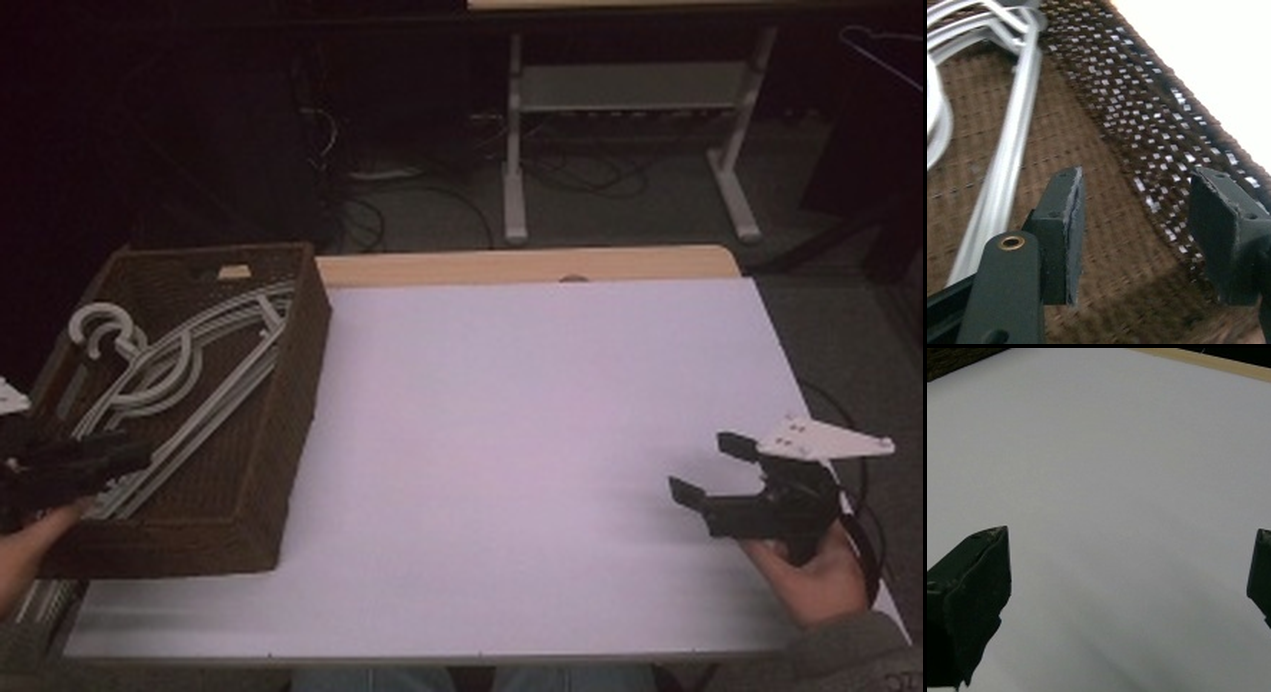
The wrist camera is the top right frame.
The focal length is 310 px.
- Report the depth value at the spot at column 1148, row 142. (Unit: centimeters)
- 25.6 cm
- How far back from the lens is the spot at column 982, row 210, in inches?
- 9.2 in
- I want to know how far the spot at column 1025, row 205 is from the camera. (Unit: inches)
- 10.2 in
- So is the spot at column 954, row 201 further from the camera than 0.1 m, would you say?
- Yes
